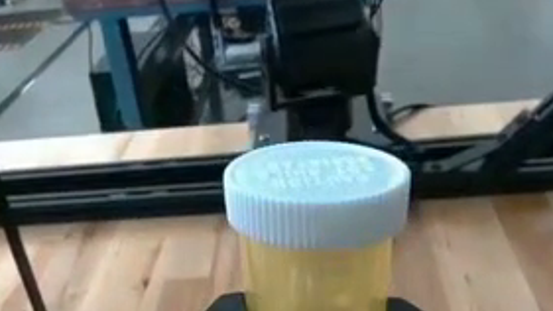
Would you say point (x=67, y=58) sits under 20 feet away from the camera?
yes
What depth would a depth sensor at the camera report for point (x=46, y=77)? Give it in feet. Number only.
11.1
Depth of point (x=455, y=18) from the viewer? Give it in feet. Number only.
11.7
